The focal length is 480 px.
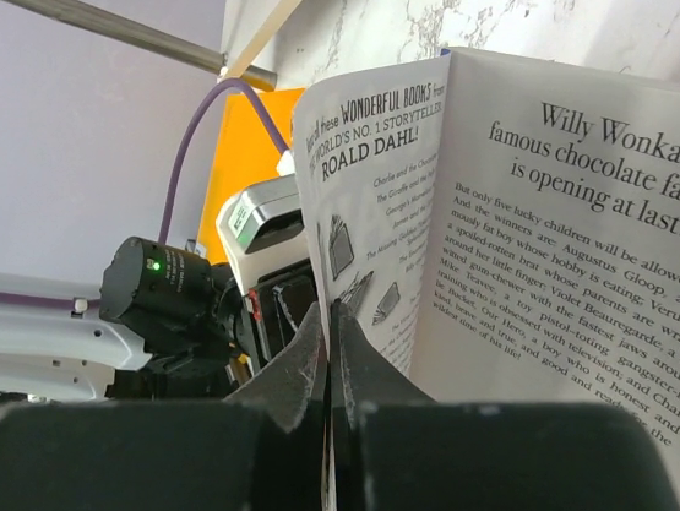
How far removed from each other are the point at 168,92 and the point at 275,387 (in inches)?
28.34

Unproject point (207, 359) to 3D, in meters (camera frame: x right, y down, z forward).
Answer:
(-0.102, 0.080, 0.370)

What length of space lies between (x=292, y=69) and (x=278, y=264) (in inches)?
13.60

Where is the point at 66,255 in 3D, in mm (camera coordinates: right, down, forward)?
(-434, 0, 755)

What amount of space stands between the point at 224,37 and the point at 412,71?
49.1 cm

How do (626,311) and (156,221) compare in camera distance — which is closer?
(626,311)

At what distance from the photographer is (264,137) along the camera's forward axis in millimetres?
576

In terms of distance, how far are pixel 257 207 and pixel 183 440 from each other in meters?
0.22

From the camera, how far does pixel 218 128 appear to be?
0.76 m

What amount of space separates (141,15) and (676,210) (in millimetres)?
705

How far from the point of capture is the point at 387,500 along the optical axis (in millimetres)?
31

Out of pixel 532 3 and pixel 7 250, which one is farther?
pixel 7 250

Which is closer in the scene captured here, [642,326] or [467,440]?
[467,440]

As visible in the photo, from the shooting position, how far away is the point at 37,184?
0.69 metres

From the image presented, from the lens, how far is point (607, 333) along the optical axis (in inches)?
6.85

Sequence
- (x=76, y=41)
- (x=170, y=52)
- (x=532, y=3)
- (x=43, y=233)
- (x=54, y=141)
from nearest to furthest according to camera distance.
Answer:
(x=532, y=3), (x=170, y=52), (x=76, y=41), (x=54, y=141), (x=43, y=233)

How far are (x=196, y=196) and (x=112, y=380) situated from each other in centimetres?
38.1

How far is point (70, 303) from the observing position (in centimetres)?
35.0

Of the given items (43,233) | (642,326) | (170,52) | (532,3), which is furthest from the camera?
(43,233)

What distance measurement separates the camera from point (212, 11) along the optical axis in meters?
0.68

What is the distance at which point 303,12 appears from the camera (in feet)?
1.78

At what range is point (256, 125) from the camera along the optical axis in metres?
0.60

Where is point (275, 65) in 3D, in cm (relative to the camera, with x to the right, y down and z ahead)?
(-8.2, -24.0, 59.8)
